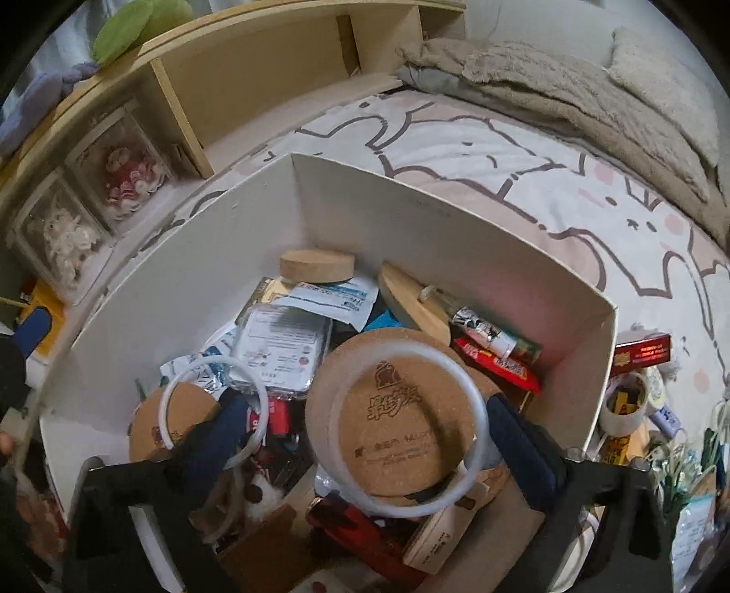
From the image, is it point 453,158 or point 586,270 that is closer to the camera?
point 586,270

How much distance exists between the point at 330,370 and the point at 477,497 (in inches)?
4.27

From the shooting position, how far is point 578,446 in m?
0.08

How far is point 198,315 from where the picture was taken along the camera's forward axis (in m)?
0.21

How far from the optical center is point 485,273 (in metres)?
0.17

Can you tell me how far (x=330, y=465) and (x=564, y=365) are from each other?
6.22 inches

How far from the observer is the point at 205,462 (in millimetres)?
69

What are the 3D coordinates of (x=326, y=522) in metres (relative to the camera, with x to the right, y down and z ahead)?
(-0.020, 0.101, 0.108)

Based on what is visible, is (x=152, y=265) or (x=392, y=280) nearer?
(x=152, y=265)

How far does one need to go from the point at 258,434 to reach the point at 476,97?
0.73m

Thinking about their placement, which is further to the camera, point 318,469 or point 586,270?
point 586,270

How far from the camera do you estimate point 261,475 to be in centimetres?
14.1

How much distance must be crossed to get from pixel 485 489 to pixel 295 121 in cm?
62.2

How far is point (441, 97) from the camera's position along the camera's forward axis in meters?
0.50

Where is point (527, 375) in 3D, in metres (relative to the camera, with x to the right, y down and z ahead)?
(0.108, 0.041, 0.166)

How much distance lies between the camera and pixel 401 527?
0.396 feet

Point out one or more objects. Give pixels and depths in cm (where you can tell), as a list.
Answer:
- red flat packet (643,354)
- bed (524,183): 33.1 cm
- printed round cork coaster (401,424): 14.1 cm
- small white mug (627,402)

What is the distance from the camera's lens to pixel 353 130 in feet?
1.44
